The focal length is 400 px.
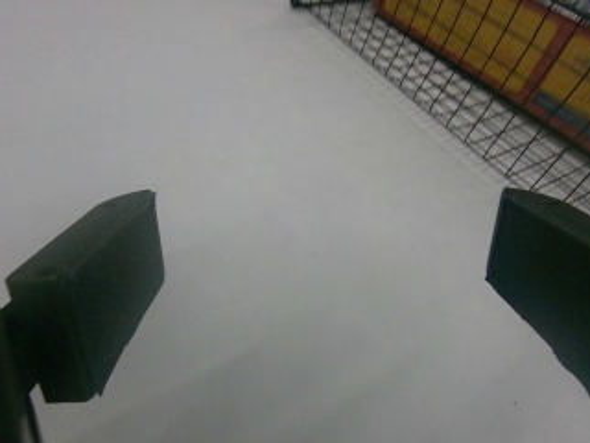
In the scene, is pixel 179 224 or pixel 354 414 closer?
pixel 354 414

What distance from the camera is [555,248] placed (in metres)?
0.08

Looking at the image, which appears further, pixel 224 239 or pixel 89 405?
pixel 224 239

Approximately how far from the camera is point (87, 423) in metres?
0.11

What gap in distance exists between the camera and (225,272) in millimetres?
143

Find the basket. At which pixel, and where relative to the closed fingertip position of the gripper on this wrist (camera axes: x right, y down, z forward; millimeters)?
(498, 102), offset (121, -70, 139)

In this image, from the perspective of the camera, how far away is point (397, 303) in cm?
14.3

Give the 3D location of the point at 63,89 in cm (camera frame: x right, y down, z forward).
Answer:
(-11.7, -6.7, 20.2)

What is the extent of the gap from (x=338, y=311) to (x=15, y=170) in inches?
5.52

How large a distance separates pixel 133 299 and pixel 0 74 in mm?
189

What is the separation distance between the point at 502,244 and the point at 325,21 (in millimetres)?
251

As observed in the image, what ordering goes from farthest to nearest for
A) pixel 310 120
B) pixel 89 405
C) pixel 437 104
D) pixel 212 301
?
pixel 437 104, pixel 310 120, pixel 212 301, pixel 89 405

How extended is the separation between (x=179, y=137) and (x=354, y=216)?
0.295ft

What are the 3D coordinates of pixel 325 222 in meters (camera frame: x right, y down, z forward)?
(0.013, 0.000, 0.164)

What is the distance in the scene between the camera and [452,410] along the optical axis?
0.12 meters

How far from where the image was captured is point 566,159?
0.705 ft

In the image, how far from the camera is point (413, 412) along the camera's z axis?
11.9cm

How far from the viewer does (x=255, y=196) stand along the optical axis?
0.17m
